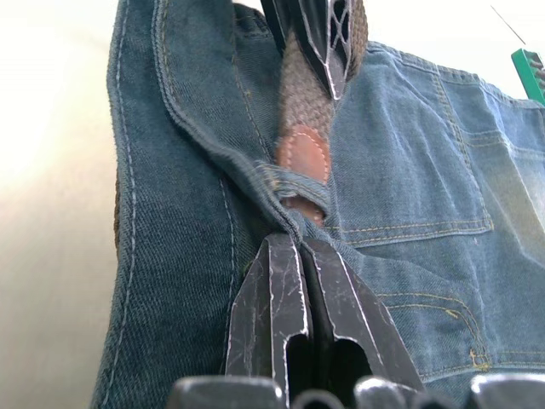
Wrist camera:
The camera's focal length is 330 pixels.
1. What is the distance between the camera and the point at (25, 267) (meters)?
0.104 m.
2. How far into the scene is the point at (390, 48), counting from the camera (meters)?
0.246 m.
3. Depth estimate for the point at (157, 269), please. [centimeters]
9.3 cm.
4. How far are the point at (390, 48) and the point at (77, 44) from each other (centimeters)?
20.7 cm.
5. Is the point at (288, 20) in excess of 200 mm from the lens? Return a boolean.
False
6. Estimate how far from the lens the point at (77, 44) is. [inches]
5.3 in.
